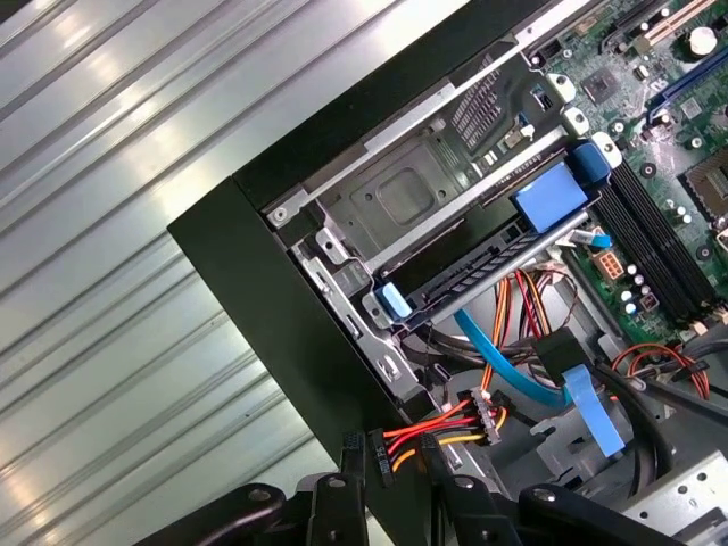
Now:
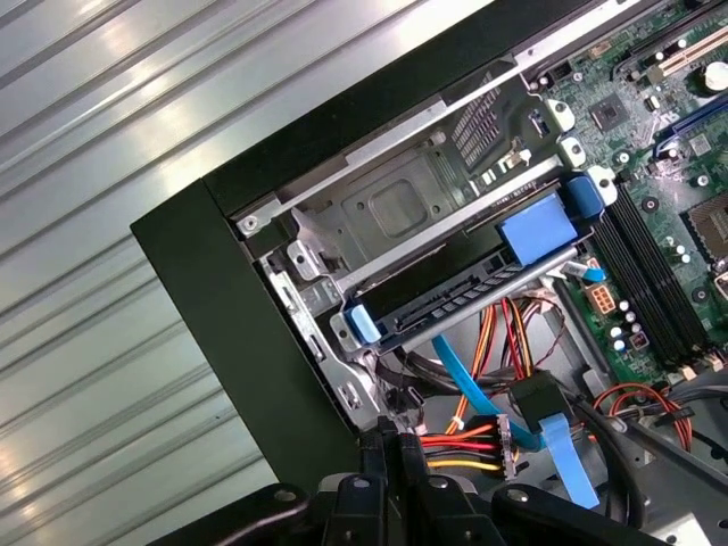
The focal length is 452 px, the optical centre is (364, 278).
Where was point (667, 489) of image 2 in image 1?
[690, 438]
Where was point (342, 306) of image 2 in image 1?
[372, 286]
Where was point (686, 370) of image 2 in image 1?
[697, 325]
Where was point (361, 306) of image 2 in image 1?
[390, 284]
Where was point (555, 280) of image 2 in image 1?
[563, 251]
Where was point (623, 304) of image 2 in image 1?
[631, 268]
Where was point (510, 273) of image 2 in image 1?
[524, 243]
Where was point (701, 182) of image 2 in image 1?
[695, 144]
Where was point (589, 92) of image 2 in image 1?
[580, 67]
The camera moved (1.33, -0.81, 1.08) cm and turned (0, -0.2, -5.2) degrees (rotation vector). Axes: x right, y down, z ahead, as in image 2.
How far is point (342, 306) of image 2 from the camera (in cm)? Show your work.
Same point in image 1: (372, 286)
Lens distortion: small
With the camera's turn undone = (372, 286) rotated by (0, 0.2, 5.2) degrees = (373, 287)
Shift in x = 373 - 342 = 31 px
Pixels from centre = 373 - 364 = 9 px
Depth = (focal length * move right - pixels from centre * move ahead) / shift = (452 * 1.33 - 9 * 1.08) / 31 = (601.16 - 9.72) / 31 = 591.44 / 31 = 19.1 cm
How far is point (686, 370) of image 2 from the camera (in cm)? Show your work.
Same point in image 1: (697, 325)
Lens distortion: small
With the camera's turn undone = (697, 325) rotated by (0, 0.2, 5.2) degrees = (694, 355)
Shift in y = 355 - 370 = -15 px
Pixels from centre = 355 - 278 = 77 px
Depth = (focal length * move down - pixels from centre * move ahead) / shift = (452 * (-0.81) - 77 * 1.08) / (-15) = (-366.12 - 83.16) / (-15) = -449.28 / (-15) = 30.0 cm
